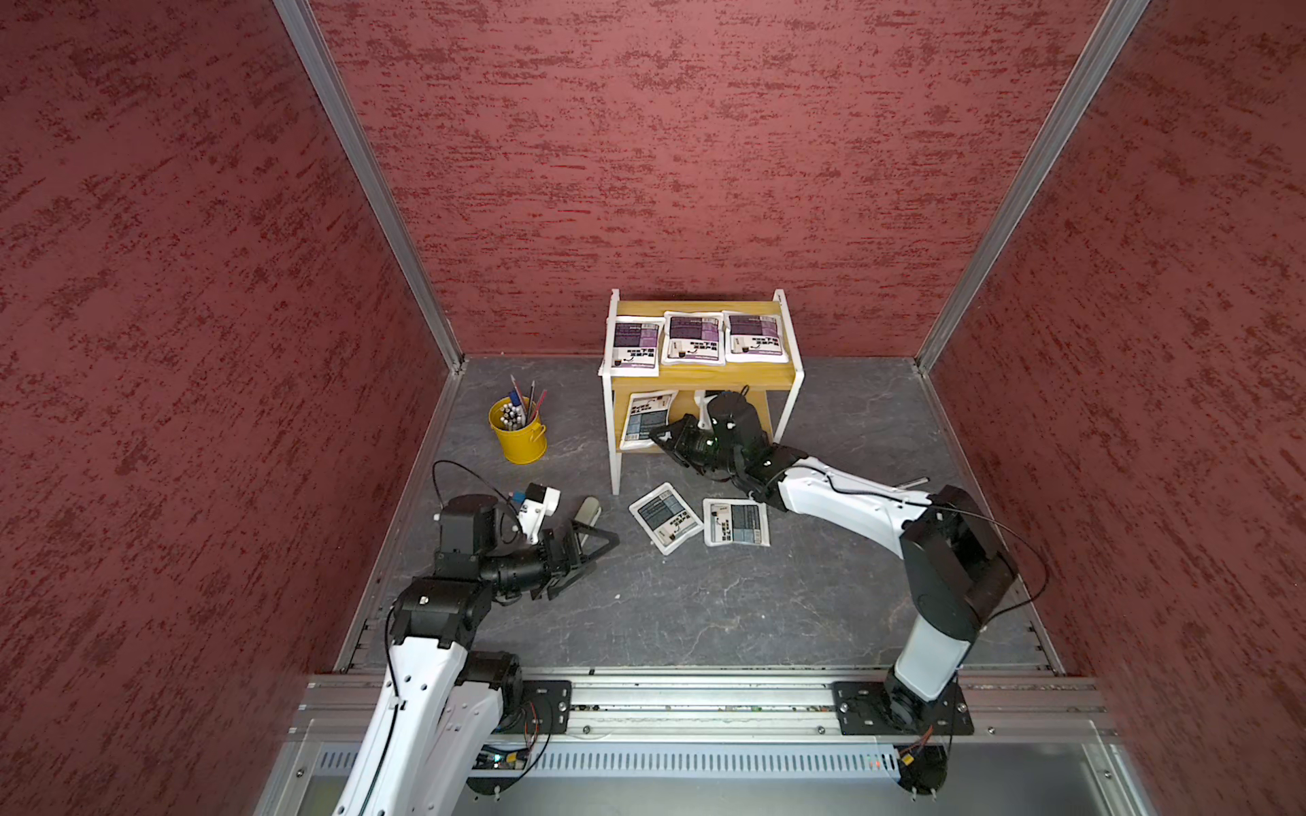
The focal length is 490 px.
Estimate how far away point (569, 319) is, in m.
1.18
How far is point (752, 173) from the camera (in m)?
0.91
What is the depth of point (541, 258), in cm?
104.9
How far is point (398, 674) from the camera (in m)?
0.47
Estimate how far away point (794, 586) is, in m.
0.88
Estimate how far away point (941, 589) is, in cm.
47.3
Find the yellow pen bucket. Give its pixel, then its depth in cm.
(528, 444), 99.7 cm
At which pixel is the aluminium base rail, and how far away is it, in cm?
(607, 709), 76.6 cm
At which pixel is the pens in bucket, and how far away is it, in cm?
(513, 414), 90.2 cm
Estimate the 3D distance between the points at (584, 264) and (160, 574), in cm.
80.6
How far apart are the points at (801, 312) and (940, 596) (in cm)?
80.0
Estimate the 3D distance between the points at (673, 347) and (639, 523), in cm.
37.2
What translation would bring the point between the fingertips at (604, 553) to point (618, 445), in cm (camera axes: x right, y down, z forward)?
0.4, -14.1, 15.7
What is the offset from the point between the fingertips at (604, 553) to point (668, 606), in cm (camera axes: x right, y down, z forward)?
9.2, 13.8, 15.2
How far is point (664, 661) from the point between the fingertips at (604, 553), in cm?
24.1
